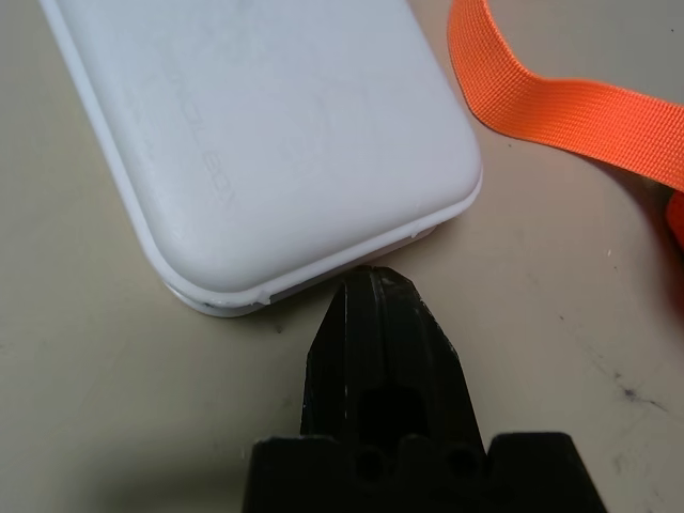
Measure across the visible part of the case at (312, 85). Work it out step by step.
Actual size ~ 8.9 cm
Edges: (111, 170), (424, 39)
Size in the image = sqrt((424 - 111)**2 + (170 - 39)**2) = 339 px
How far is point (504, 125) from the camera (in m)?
0.150
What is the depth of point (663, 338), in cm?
14.5
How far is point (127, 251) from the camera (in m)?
0.104
